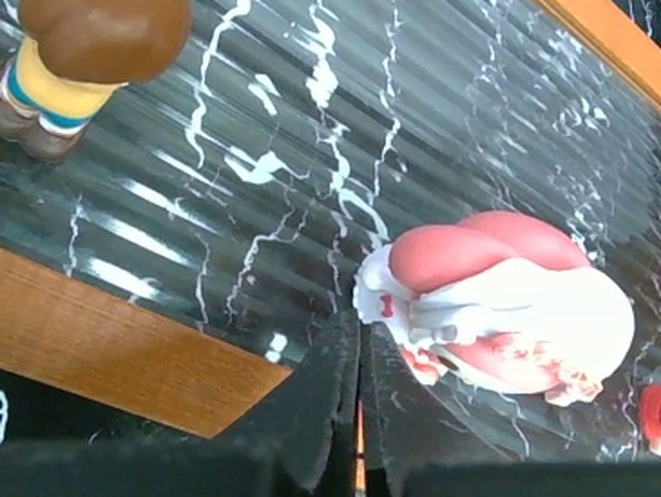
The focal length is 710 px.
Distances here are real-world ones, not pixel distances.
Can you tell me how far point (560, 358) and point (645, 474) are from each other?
0.374ft

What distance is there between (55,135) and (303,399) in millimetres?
78

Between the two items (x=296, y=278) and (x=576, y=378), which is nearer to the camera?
(x=576, y=378)

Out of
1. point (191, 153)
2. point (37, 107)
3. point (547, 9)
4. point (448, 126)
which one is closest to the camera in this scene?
point (37, 107)

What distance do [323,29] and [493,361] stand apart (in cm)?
11.4

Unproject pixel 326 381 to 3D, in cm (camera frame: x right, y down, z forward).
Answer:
(0.0, 2.0, 10.5)

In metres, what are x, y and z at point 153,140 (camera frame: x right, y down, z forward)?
(-0.043, -0.026, 0.174)

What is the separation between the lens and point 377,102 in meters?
0.213

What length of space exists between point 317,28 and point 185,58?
0.044 metres

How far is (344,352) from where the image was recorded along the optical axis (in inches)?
4.72

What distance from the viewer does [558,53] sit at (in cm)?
26.2

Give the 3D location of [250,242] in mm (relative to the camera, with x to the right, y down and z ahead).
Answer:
(-20, -2, 185)

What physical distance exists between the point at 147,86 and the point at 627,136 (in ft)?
0.637

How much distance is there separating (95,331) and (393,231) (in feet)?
0.323

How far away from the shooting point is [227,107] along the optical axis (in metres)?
0.186

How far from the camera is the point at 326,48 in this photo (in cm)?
20.6

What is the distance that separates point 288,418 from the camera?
92mm

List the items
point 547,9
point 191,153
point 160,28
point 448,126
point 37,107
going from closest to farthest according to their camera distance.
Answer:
point 160,28 → point 37,107 → point 191,153 → point 448,126 → point 547,9

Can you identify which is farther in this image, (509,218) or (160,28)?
(509,218)

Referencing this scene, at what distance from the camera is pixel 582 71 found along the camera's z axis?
0.268 m

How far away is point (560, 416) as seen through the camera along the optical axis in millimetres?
237

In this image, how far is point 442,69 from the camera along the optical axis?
22.9 cm

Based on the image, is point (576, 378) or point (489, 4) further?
point (489, 4)
